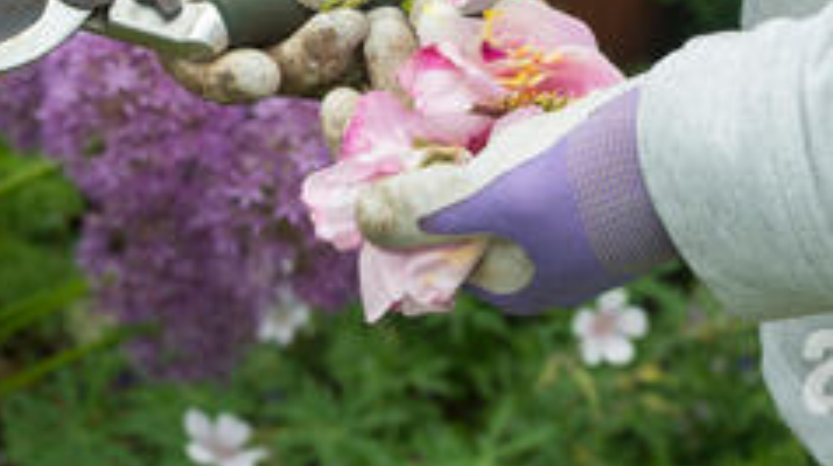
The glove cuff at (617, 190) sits 991 mm from the camera.
